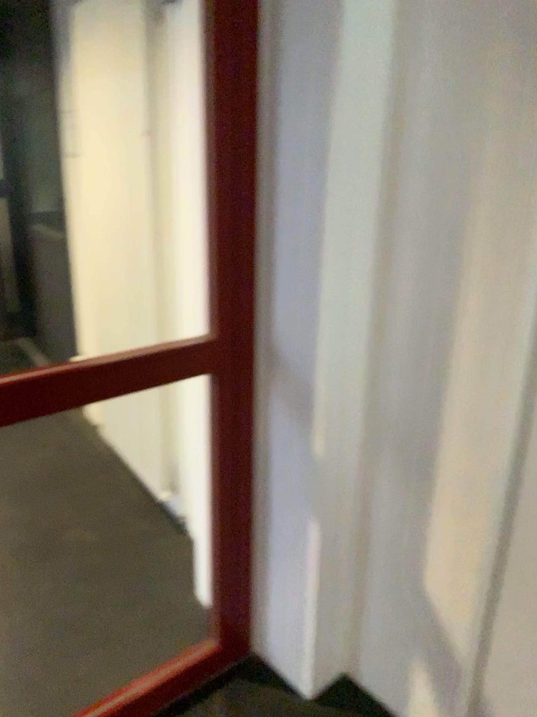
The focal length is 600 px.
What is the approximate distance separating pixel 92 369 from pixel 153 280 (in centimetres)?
93

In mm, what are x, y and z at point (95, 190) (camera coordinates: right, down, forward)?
(-720, -669, 2527)

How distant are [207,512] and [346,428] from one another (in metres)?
0.49

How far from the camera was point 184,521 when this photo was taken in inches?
99.6

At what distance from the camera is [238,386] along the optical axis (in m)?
1.68

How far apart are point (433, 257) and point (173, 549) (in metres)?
1.71

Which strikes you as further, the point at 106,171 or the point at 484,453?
the point at 106,171

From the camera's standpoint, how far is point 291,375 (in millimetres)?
1558

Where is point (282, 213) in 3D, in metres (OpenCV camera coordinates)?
(0.04, -0.33, 1.46)

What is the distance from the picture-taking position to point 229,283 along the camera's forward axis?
5.16 feet

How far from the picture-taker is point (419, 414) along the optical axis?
146 cm

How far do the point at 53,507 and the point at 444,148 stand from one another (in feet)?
7.59

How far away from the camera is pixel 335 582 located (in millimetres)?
1784

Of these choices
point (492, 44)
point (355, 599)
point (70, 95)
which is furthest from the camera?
point (70, 95)

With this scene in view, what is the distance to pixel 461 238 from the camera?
1290 millimetres

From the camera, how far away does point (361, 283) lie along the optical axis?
1.50 m

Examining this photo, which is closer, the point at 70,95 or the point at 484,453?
the point at 484,453

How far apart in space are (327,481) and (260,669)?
2.37 ft

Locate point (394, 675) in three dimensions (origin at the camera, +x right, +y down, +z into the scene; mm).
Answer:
(358, 914, 1705)

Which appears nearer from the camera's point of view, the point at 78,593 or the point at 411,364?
the point at 411,364

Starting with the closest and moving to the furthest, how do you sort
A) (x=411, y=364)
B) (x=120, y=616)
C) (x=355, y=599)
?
(x=411, y=364)
(x=355, y=599)
(x=120, y=616)

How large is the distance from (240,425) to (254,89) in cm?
88

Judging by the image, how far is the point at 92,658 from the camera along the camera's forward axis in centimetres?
196
